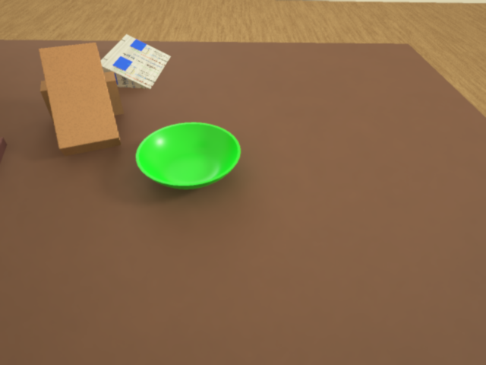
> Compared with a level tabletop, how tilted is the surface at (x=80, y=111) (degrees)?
Around 33 degrees
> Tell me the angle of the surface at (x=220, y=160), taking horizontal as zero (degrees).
Around 31 degrees
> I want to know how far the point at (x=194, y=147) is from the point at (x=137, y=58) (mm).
Around 278 millimeters
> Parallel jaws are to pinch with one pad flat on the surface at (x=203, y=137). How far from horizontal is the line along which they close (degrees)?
Around 42 degrees
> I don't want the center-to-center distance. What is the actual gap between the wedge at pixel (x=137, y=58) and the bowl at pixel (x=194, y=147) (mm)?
Around 171 millimeters
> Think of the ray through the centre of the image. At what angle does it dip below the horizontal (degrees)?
Around 42 degrees
